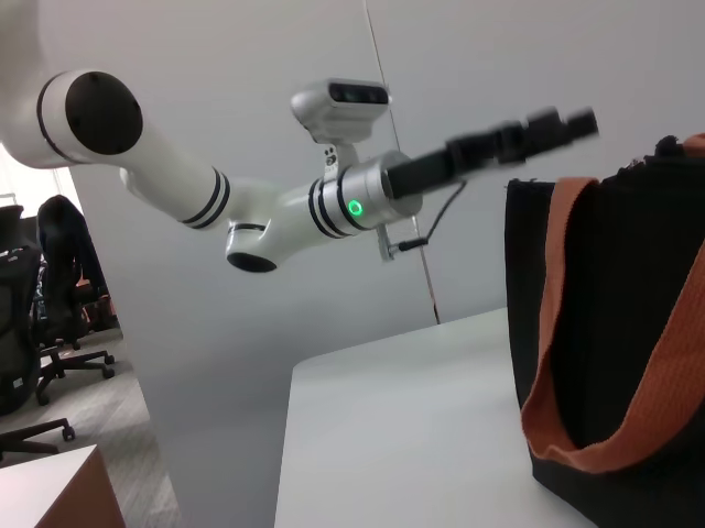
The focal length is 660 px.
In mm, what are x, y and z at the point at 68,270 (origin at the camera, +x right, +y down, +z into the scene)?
(-1612, 23, 3725)

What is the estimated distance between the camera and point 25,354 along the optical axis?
2536 millimetres

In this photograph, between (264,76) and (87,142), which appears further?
(264,76)

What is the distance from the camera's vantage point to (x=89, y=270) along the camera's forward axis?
12.704ft

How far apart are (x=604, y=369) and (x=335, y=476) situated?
264 mm

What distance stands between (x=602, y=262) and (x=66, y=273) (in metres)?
3.80

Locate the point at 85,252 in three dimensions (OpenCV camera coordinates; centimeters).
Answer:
(-156.1, -7.6, 382.2)

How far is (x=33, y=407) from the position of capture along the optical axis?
3.25 m

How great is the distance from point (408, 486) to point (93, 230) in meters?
0.52

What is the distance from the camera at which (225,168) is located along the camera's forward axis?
31.76 inches

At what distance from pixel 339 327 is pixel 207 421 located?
0.687ft

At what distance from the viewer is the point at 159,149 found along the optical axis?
53.7cm

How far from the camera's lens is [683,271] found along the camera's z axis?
300mm

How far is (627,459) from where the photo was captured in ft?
0.99

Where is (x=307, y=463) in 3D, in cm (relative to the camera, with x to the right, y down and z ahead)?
(-4.4, 16.8, 56.9)

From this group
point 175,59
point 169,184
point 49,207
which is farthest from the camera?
point 49,207

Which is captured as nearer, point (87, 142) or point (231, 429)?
point (87, 142)

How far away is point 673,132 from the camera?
2.752 ft

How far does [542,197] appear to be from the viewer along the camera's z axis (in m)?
0.36

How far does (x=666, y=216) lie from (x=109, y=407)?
9.900 ft

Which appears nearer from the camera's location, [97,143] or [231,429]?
[97,143]

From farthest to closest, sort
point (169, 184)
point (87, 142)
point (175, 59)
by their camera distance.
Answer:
point (175, 59) → point (169, 184) → point (87, 142)

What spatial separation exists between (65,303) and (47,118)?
3.53m
